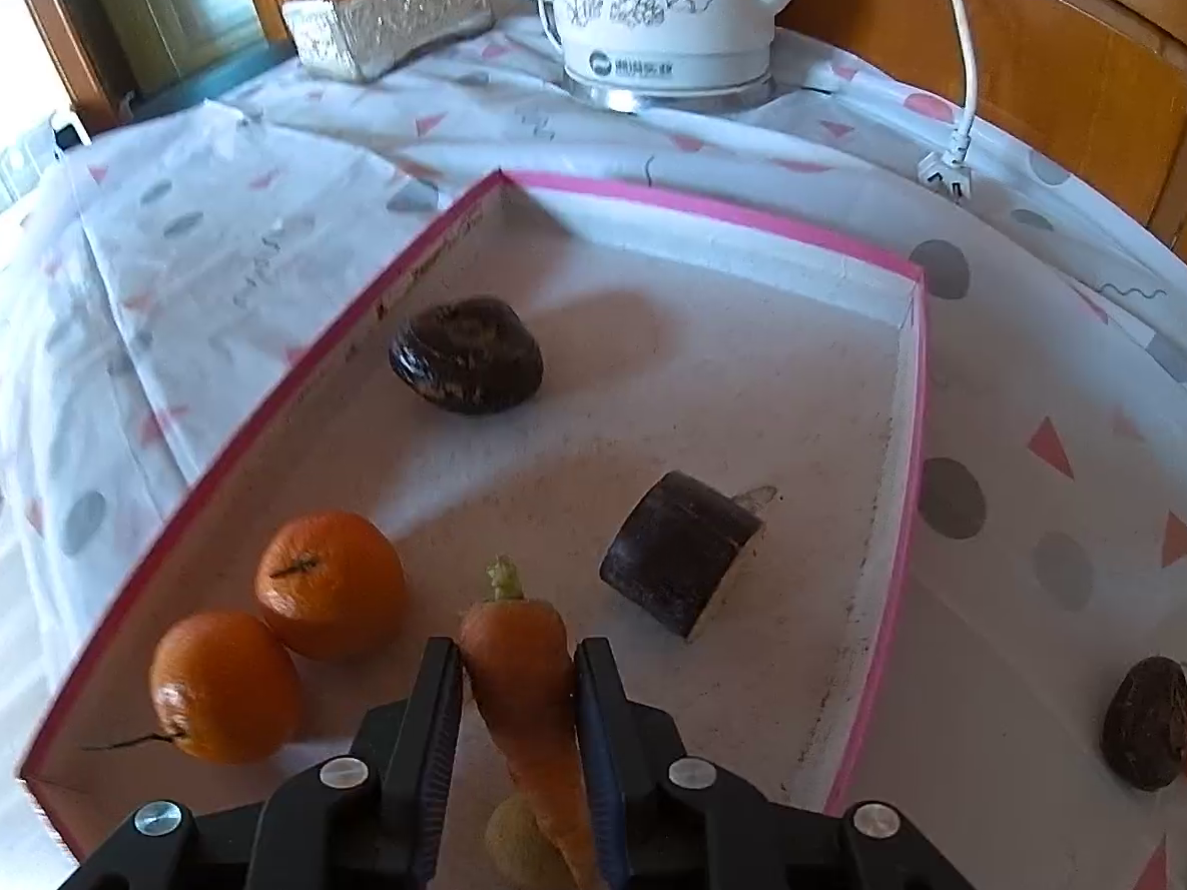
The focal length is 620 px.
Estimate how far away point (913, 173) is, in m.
0.263
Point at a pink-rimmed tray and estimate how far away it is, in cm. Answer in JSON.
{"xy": [911, 434], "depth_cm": 14.9}
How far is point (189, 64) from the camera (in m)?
2.806
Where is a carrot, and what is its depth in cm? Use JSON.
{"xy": [530, 695], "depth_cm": 10.9}
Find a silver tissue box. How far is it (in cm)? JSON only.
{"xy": [390, 19], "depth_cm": 41.9}
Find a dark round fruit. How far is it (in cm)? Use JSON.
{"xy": [467, 369], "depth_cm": 18.3}
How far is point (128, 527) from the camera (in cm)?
20.5
